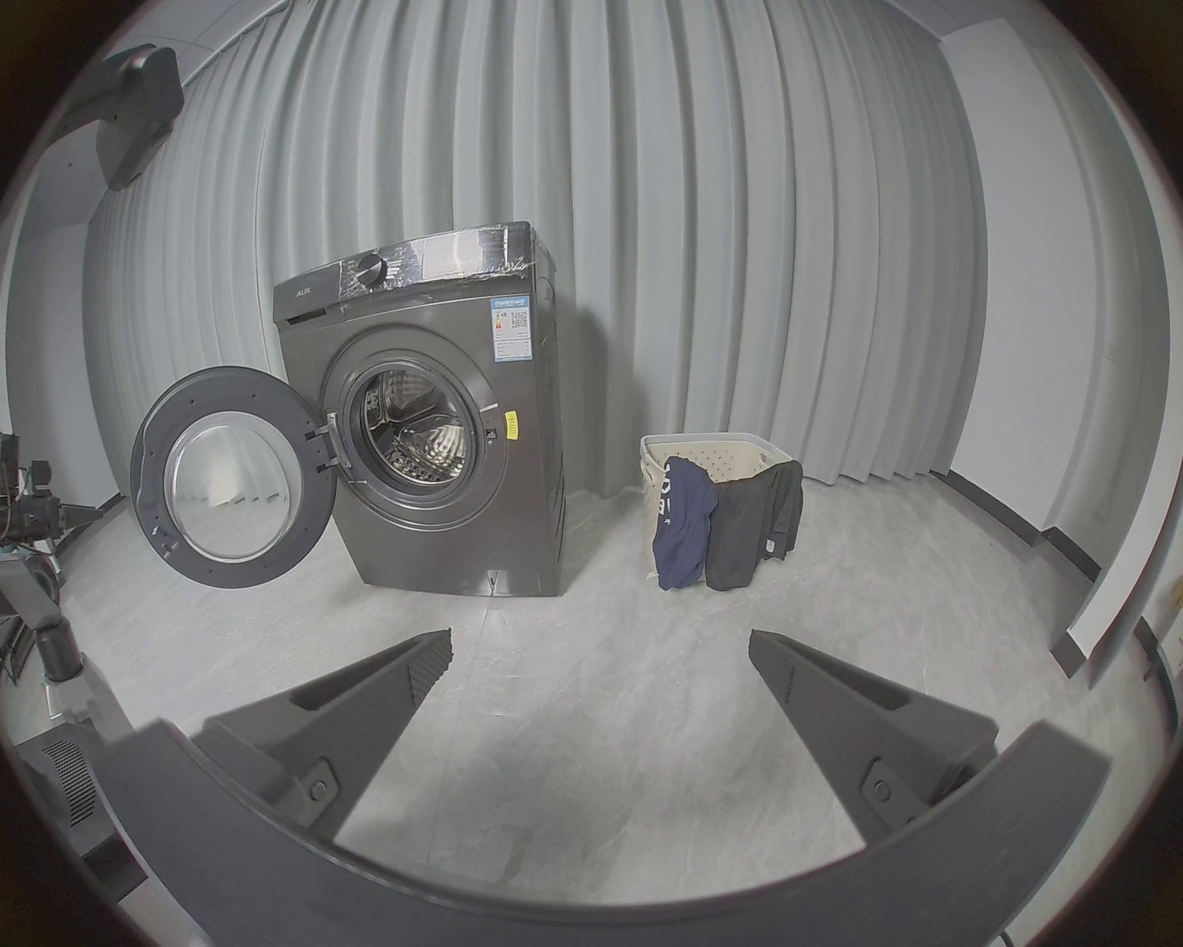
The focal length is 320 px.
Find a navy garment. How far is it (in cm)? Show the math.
Location: (687, 491)
Endpoints: (674, 587), (694, 463)
Apparent span = sqrt((694 - 674)^2 + (587 - 463)^2) = 126 px
True span: about 28.0 cm
Distance = focal length * true span / apparent span = 320 * 28.0 / 126 = 71.1 cm
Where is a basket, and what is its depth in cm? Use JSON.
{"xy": [724, 455], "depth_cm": 95.5}
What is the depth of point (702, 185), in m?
0.826
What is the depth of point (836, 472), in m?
1.264
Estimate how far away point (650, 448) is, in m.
0.919
